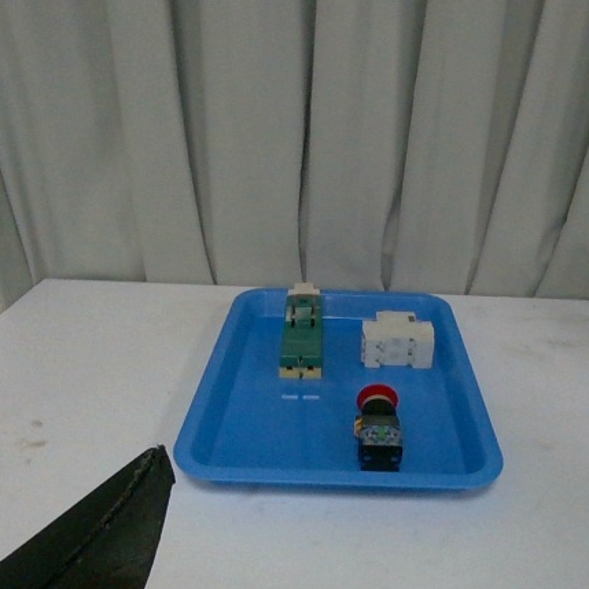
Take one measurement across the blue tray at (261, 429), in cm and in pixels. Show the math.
Physical size ≈ 26.0 cm
Opposite edges: (199, 384), (480, 393)
Size in pixels = √((480 - 199)² + (393 - 384)²) = 281 px
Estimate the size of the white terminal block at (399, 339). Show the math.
Physical size ≈ 7.3 cm
Opposite edges: (363, 338), (433, 340)
Size in pixels = √((433 - 363)² + (340 - 338)²) = 70 px
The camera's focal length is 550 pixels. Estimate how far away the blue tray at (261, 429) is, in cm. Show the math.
Distance from the camera = focal length · physical size / size in pixels = 550 · 26.0 / 281 = 50.9 cm
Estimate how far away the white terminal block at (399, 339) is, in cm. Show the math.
Distance from the camera = focal length · physical size / size in pixels = 550 · 7.3 / 70 = 57.4 cm
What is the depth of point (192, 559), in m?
0.382
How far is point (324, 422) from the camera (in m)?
0.512
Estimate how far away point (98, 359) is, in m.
0.597
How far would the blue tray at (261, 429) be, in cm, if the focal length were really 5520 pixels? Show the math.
Distance from the camera = focal length · physical size / size in pixels = 5520 · 26.0 / 281 = 510.7 cm
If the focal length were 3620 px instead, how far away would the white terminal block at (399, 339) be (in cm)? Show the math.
Distance from the camera = focal length · physical size / size in pixels = 3620 · 7.3 / 70 = 377.5 cm
